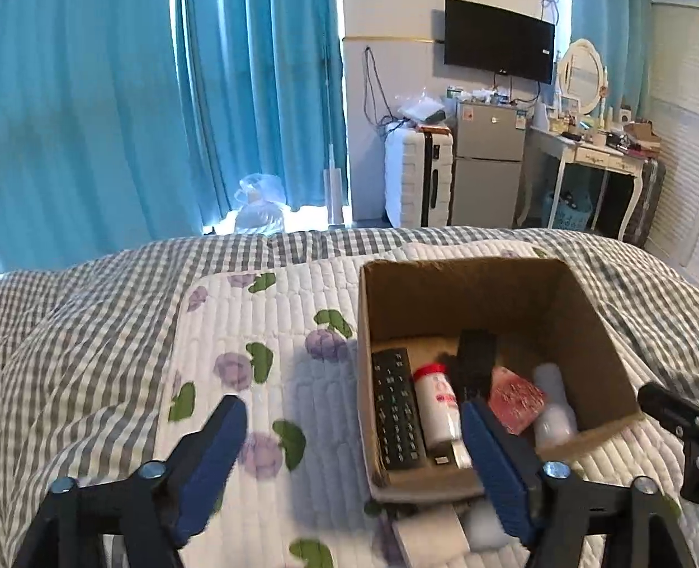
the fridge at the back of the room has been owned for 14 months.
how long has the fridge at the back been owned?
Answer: it's been owned for 14 months.
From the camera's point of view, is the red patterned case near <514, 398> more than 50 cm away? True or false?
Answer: False
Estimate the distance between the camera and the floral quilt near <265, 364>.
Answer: 33.8 cm
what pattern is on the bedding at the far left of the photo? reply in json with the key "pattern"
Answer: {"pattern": "checkered"}
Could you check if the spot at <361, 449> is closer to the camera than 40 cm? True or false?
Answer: True
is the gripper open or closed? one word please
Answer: open
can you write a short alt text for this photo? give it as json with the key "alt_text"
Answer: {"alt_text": "a robot gripper over a bed with an open cardboard box of small items, in a bedroom with a tv and a mini fridge"}
